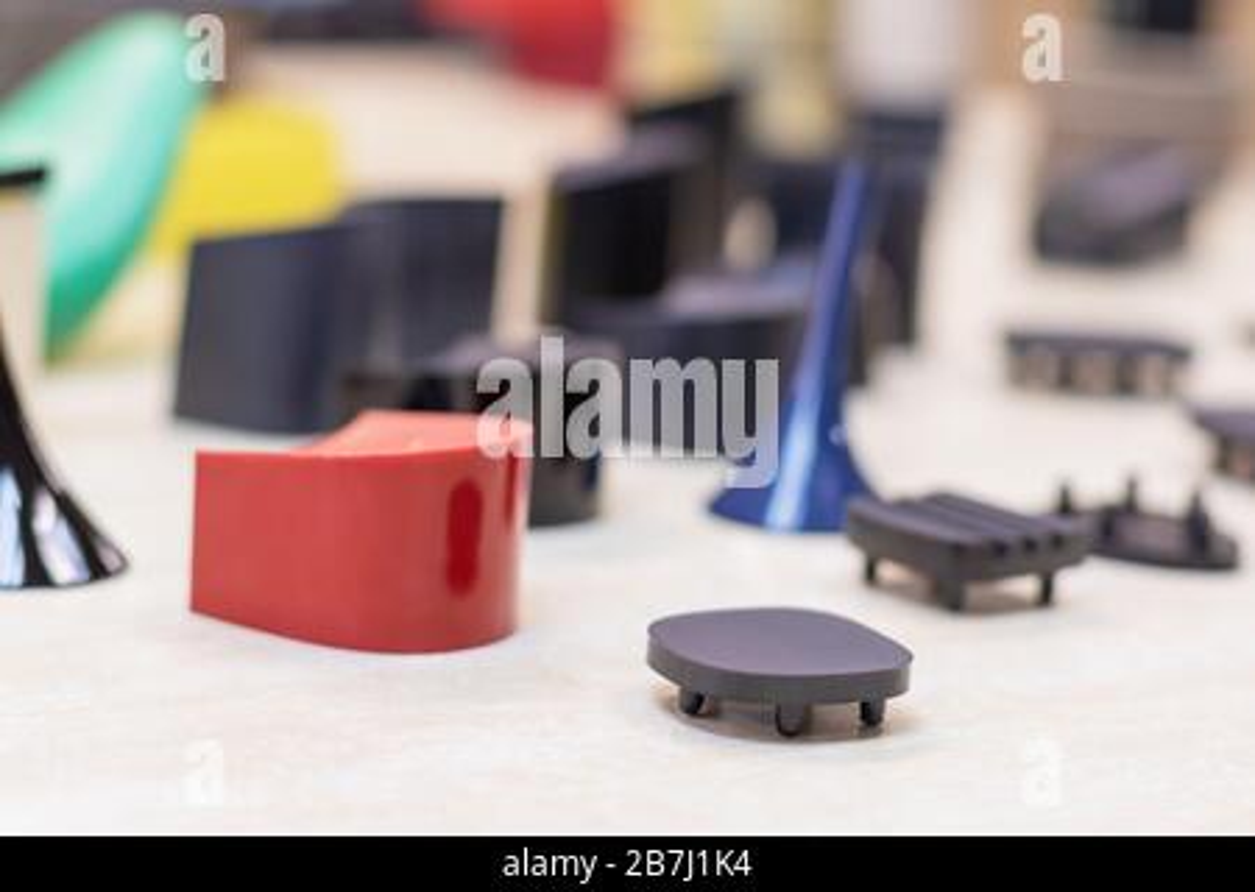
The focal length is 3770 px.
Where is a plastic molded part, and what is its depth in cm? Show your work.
Position in the image: (818, 394)
Edges: (790, 531), (863, 165)
Size in the image = sqrt((863 - 790)**2 + (531 - 165)**2) = 373 px
Physical size ~ 7.3 cm
Depth = focal length * physical size / size in the image = 3770 * 7.3 / 373 = 73.8 cm
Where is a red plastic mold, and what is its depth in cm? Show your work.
Position in the image: (369, 533)
Edges: (193, 553), (525, 517)
Size in the image = sqrt((525 - 193)**2 + (553 - 517)**2) = 334 px
Physical size ~ 5.7 cm
Depth = focal length * physical size / size in the image = 3770 * 5.7 / 334 = 64.3 cm
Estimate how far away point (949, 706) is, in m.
0.631
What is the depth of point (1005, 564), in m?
0.673
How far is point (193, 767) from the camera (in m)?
0.588
